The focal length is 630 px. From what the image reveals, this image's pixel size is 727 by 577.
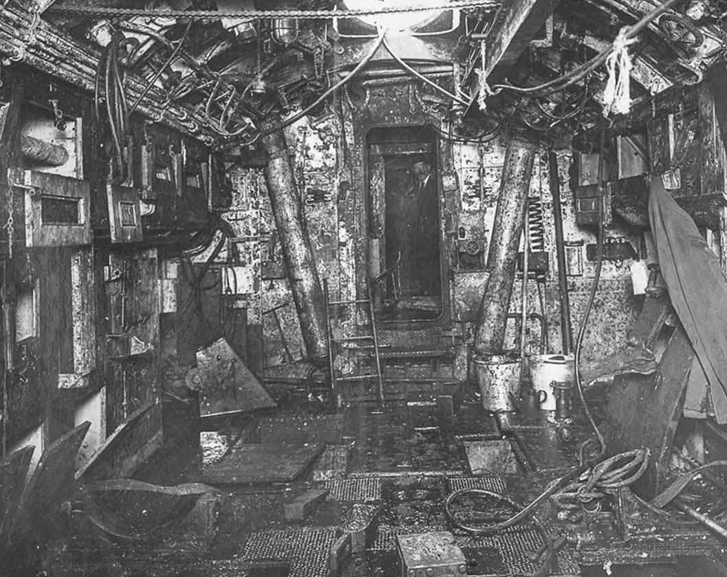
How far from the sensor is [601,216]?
6.85 metres

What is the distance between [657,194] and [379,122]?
177 inches

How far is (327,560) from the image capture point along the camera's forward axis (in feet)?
15.0

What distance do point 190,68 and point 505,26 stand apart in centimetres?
358

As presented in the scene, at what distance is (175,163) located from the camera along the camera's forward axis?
7222 mm

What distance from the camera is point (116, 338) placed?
21.1 ft

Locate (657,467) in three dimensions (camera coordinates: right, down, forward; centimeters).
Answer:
(249, 150, 526)

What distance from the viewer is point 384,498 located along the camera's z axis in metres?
5.60

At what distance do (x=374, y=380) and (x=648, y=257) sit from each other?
4.05 metres

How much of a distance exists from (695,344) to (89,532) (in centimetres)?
498

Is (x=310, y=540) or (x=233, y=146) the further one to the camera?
(x=233, y=146)

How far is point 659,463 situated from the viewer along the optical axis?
5.30 meters

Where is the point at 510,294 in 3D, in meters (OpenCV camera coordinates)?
(2.14, 0.07, 9.01)

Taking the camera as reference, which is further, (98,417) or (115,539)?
(98,417)

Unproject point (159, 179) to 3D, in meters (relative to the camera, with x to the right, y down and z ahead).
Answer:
(-2.17, -1.19, 6.78)

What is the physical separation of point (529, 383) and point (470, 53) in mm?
4260

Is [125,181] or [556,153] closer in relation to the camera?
[125,181]

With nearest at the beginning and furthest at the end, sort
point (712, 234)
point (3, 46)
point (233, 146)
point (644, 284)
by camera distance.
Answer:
point (3, 46)
point (712, 234)
point (644, 284)
point (233, 146)

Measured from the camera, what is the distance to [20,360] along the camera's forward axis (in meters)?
4.93

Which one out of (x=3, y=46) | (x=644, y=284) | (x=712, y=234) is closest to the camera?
(x=3, y=46)

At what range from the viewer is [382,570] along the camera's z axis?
442 centimetres

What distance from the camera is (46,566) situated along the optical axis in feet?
14.8

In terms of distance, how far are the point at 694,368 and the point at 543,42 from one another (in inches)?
121
